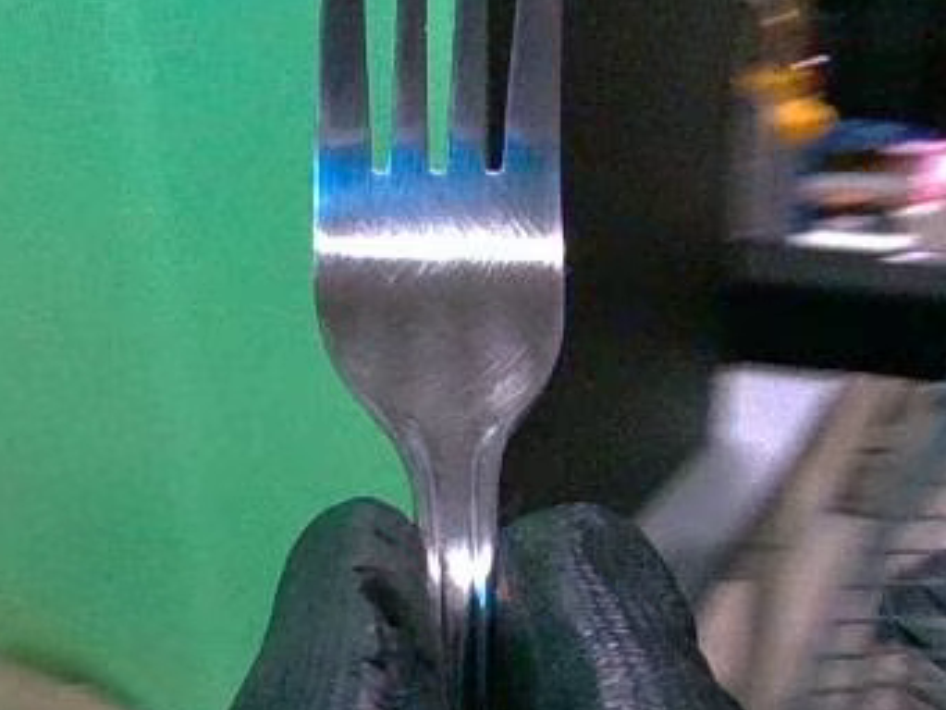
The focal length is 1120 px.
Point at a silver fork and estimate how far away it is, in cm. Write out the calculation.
Pixel: (439, 267)
Edge pixels: (317, 282), (561, 282)
Size in pixels = 561 − 317 = 244 px
Actual size ≈ 2.4 cm
Distance from the camera = focal length × actual size / size in pixels = 1120 × 2.4 / 244 = 11.0 cm
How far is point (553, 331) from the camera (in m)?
0.110
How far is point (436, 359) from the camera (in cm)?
10.8
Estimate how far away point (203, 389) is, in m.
0.263
